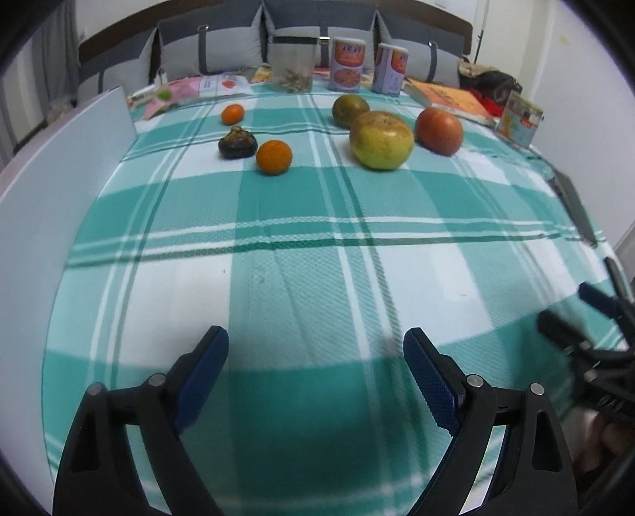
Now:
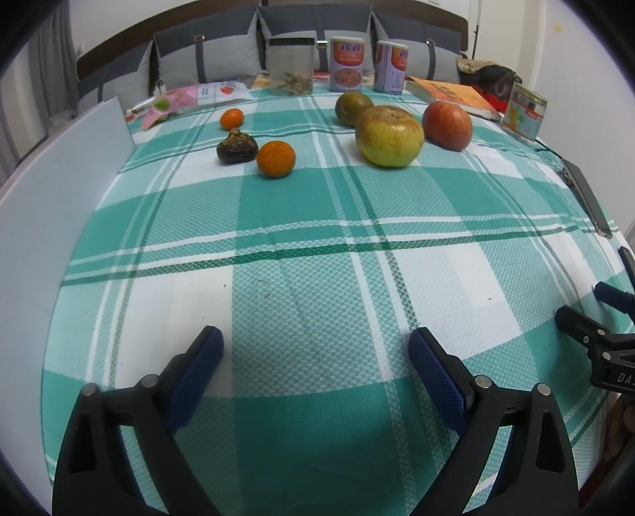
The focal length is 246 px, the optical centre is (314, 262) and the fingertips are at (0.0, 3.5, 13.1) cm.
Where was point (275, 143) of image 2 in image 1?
[274, 142]
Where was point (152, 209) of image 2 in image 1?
[155, 198]
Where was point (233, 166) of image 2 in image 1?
[233, 161]
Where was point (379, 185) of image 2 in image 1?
[368, 185]
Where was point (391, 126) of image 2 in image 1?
[383, 131]
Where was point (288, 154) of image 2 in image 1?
[285, 152]
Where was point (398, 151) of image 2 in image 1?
[387, 154]
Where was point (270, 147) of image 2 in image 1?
[269, 145]
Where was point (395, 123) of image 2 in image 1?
[387, 129]
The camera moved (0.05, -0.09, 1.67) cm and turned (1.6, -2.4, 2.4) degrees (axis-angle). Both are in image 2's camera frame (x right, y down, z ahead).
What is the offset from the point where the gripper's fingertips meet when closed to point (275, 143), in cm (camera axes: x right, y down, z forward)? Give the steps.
In image 1: (274, 142)
Lens distortion: too large to triangulate
Estimated depth ~ 18.0 cm
Right of the camera ~ -3.1 cm
Down from the camera ~ -9.6 cm
Offset = (right, down, depth) - fingertips = (-3.1, -9.6, 18.0) - (0.0, 3.5, 13.1) = (-3.1, -13.1, 4.9) cm
If I closed now, would that point be between the fingertips? no
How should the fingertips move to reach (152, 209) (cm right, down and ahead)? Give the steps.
In image 1: (155, 198)
Lens distortion: too large to triangulate
Estimated depth ~ 17.8 cm
Right of the camera ~ -14.2 cm
Down from the camera ~ -4.7 cm
Offset = (right, down, depth) - fingertips = (-14.2, -4.7, 17.8) - (0.0, 3.5, 13.1) = (-14.2, -8.2, 4.7) cm
If I closed now, would that point be between the fingertips? no
